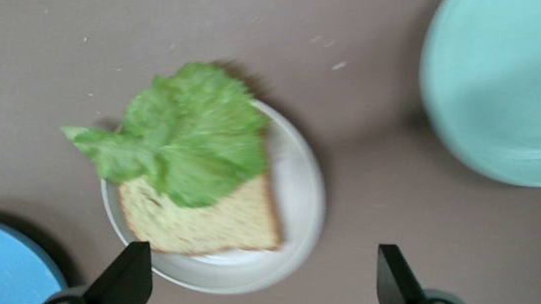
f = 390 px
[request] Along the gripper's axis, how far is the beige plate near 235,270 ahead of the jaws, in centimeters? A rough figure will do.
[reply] 20
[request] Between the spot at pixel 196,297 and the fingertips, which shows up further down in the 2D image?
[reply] the spot at pixel 196,297
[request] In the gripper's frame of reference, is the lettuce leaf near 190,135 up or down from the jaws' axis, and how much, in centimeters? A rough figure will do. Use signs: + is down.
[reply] -2
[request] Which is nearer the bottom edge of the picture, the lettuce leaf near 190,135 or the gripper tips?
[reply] the gripper tips
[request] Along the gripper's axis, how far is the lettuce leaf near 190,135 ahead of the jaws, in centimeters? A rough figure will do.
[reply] 16
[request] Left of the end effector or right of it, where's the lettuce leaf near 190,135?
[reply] left
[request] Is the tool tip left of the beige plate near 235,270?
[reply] no
